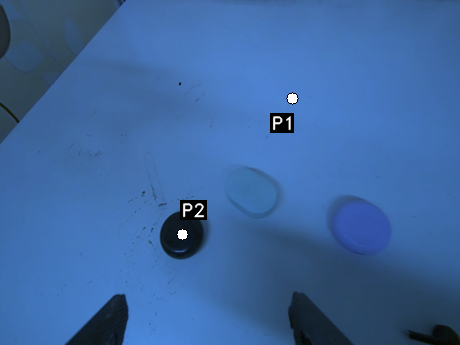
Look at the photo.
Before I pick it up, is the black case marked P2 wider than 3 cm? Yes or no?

Yes.

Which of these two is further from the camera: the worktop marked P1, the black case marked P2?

The worktop.

